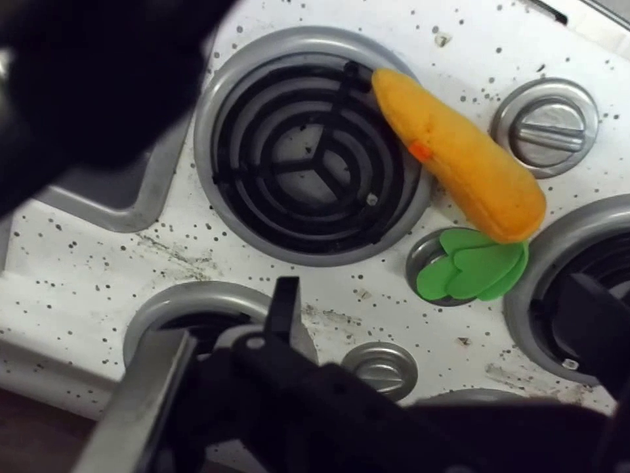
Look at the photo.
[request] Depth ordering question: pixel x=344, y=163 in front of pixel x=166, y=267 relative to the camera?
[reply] Yep
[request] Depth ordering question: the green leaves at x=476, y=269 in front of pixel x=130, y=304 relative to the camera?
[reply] Yep
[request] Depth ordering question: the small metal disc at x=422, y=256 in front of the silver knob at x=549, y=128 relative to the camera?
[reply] Nope
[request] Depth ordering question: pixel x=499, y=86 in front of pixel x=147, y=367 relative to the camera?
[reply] Nope
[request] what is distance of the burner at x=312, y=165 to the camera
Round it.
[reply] It's roughly 10 inches from the lens.
